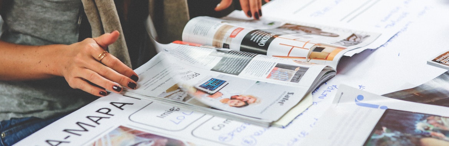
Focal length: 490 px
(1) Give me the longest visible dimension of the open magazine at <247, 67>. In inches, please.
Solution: 16.9 inches
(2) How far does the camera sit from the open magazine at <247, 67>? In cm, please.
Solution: 81.8 centimeters
